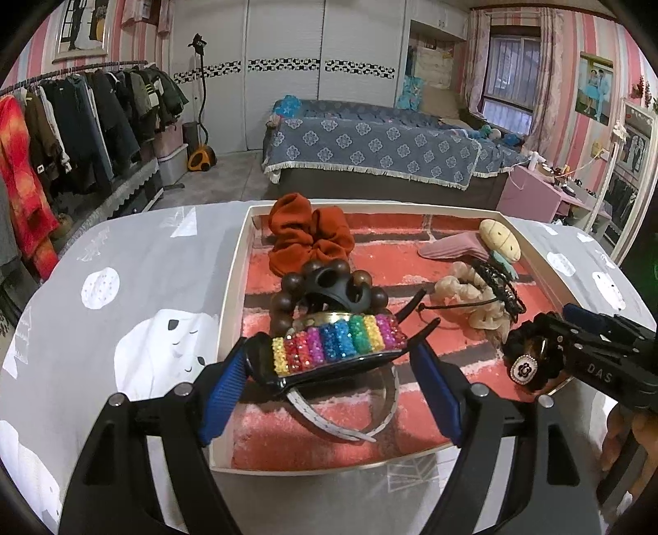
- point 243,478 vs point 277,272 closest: point 243,478
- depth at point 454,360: 16.8 cm
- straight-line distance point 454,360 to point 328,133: 131.3 cm
